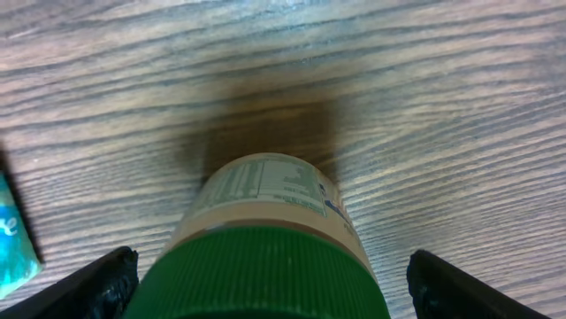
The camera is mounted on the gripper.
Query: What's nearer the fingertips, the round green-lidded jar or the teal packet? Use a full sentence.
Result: Between the round green-lidded jar and the teal packet, the end effector is closest to the round green-lidded jar.
